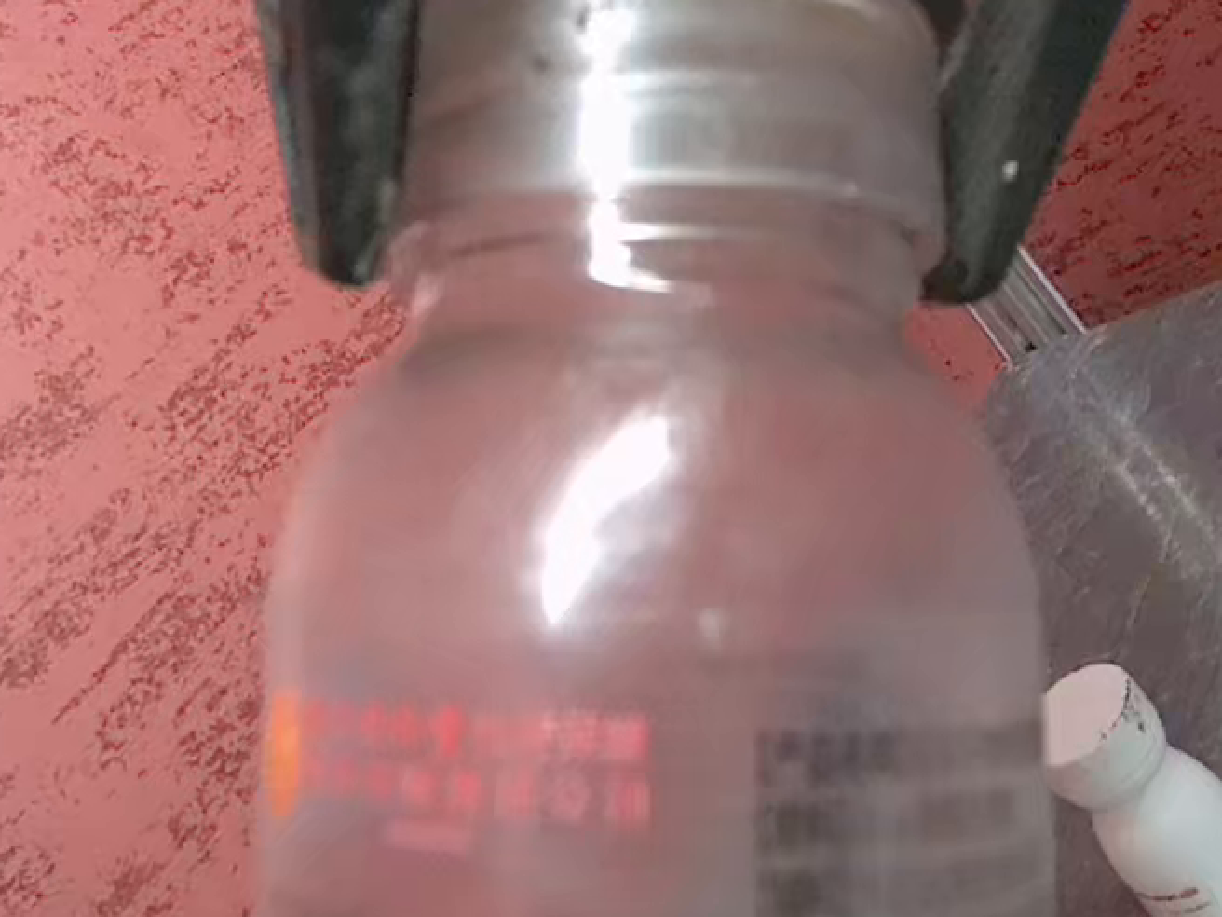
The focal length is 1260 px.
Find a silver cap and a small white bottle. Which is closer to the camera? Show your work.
Silver cap: at (665, 62), depth ≈ 7.4 cm
Small white bottle: at (1187, 845), depth ≈ 30.7 cm
Compare the depths: 7.4 < 30.7
Closer: silver cap
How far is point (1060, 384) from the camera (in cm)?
65.7
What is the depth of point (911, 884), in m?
0.064
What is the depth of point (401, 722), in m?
0.065
